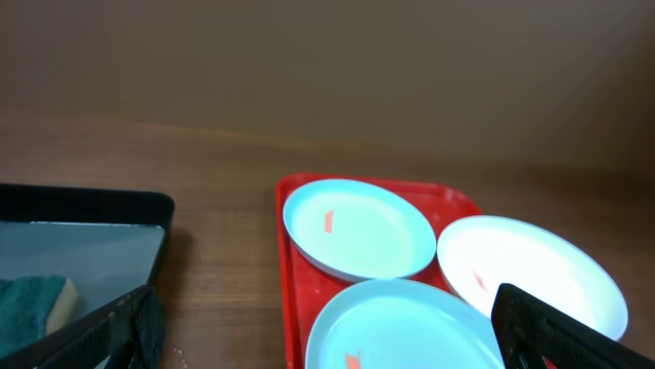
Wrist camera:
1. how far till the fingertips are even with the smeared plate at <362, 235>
26.9 cm
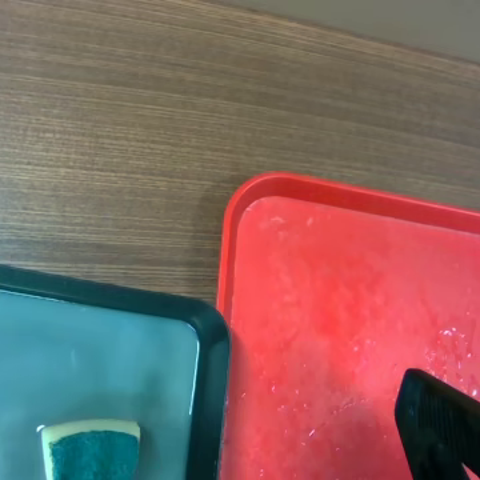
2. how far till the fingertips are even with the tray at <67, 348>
14.1 cm
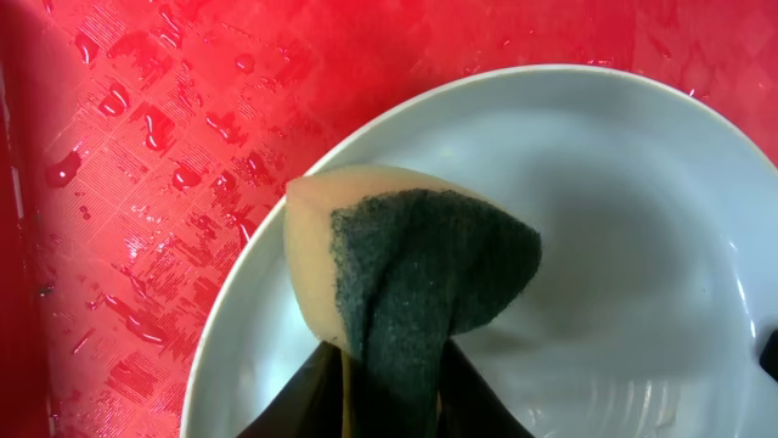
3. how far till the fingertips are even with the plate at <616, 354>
2.5 cm
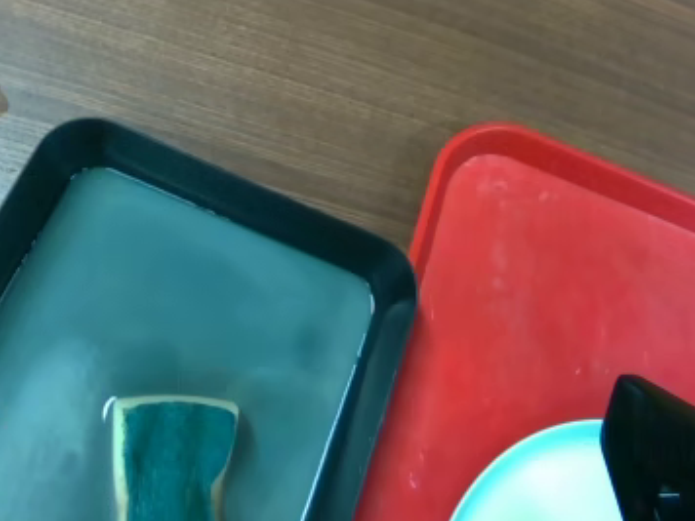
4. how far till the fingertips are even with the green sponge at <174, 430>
12.1 cm
